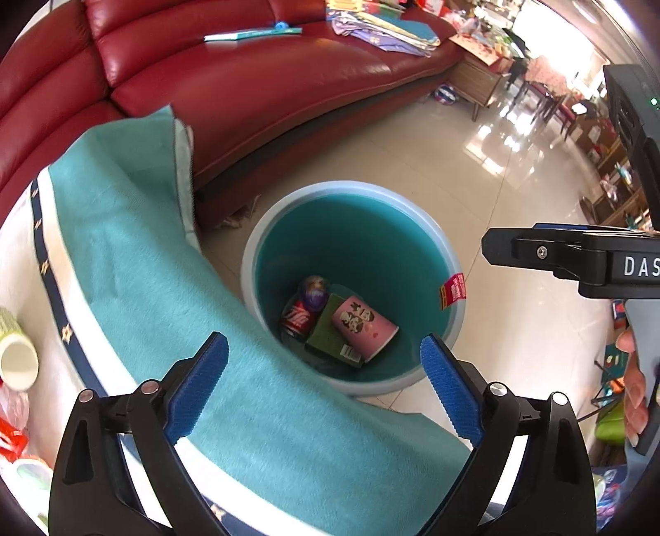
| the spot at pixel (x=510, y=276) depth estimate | 79.2 cm. |
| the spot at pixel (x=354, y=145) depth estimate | 93.9 cm. |
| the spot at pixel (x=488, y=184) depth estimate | 101.2 cm. |
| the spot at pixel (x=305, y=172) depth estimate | 83.7 cm. |
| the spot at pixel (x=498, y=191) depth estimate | 100.8 cm. |
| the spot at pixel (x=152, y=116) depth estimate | 30.1 cm. |
